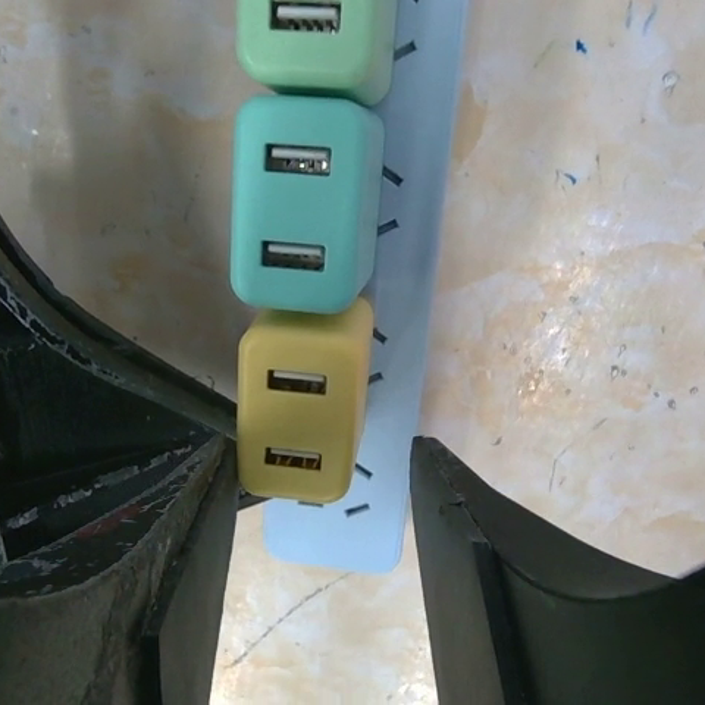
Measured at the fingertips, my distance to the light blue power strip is 5.9 cm.
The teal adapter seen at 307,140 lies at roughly 11.5 cm from the camera.
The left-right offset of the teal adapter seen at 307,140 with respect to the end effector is 0.3 cm to the left.
